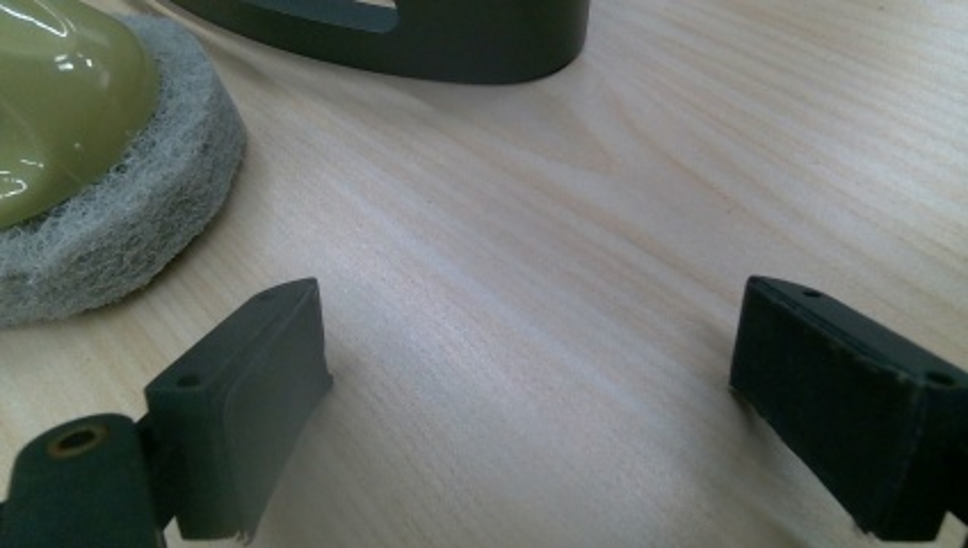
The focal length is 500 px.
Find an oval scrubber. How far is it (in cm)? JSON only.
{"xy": [92, 250], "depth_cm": 9.6}
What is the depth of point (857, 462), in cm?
6.4
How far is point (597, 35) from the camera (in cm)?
15.1
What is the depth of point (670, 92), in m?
0.139
